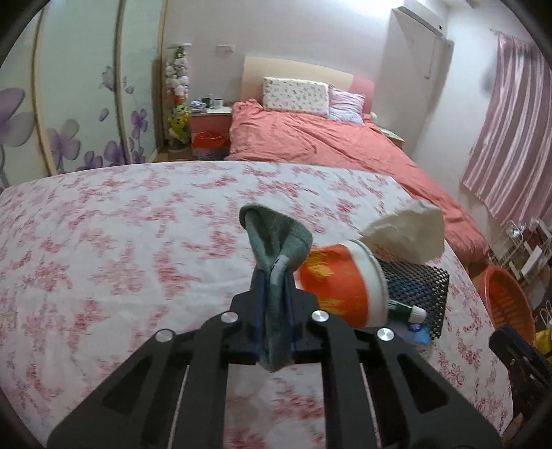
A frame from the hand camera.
From where the camera stands, is the spot @ (407,309) or point (374,185) closer?

spot @ (407,309)

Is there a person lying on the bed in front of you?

No, nobody is there.

Kindly provide the distance between the grey-green cloth @ (276,238) and the coral duvet @ (328,142). [cm] Just the number.

132.2

I'd like the distance from the camera to the grey-green cloth @ (276,238). [cm] Just the number.

12.8

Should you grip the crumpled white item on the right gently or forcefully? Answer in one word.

Gently

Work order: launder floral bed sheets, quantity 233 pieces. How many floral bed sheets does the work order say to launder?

233 pieces

Find the real distance, not the image one, between the orange-and-white paper cup @ (342,283) and the spot @ (407,309). [cm] Just the number.

6.7

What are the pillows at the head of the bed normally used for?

They support a person's head while resting or sleeping.

